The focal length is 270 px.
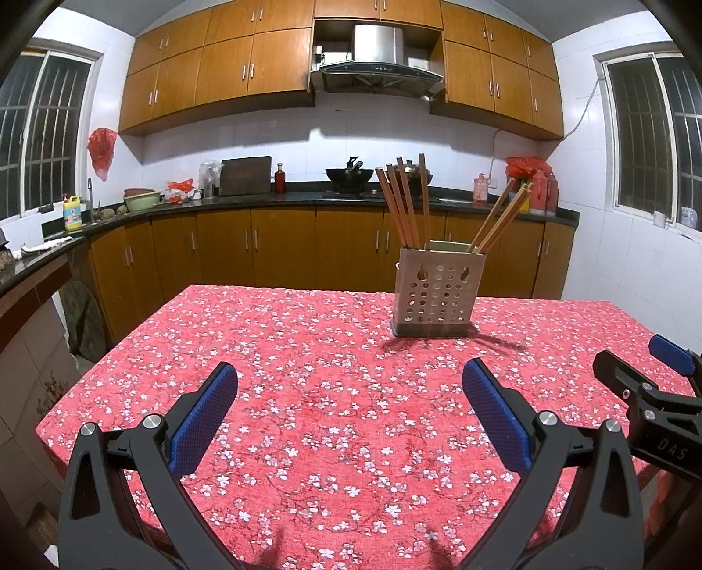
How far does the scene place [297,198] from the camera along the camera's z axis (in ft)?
5.016

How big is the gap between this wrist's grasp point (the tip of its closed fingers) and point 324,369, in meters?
0.225

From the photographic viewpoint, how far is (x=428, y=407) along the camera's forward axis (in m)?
0.276

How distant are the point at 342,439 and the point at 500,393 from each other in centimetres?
20.4

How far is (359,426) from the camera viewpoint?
0.828 ft

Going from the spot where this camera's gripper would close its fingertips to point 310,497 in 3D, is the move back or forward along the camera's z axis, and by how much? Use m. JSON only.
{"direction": "forward", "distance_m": 0.041}

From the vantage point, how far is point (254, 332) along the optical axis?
0.415m

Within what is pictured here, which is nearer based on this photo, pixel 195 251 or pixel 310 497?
pixel 310 497

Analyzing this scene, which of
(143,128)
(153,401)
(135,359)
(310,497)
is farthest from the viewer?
(143,128)

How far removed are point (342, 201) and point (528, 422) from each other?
4.886ft

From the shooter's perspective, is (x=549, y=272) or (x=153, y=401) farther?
(x=549, y=272)

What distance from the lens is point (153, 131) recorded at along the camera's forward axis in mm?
1616

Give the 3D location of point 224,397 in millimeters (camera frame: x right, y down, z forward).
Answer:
(-49, 44, 91)

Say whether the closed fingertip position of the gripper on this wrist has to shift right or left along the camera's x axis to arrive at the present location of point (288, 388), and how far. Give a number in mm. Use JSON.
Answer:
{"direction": "left", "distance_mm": 73}

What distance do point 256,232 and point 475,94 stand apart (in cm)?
174.8

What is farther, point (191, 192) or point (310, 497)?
point (191, 192)

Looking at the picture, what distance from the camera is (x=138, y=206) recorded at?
1592mm

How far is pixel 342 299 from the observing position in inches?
21.51

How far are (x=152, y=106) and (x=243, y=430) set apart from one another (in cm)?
230.5

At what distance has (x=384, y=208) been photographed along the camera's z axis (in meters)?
1.481

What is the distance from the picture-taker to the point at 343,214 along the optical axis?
148.6 centimetres

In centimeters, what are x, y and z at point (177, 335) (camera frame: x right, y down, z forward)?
(-28.7, 8.5, 37.8)

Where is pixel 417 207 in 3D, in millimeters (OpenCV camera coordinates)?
(392, -447, 1485)

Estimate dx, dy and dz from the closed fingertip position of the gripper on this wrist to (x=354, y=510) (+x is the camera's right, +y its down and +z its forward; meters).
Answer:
(0.004, 0.147, 0.032)

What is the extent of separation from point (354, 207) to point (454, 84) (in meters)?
1.162

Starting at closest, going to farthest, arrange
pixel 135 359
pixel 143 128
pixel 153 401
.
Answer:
pixel 153 401 < pixel 135 359 < pixel 143 128

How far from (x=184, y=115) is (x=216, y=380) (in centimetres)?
228.3
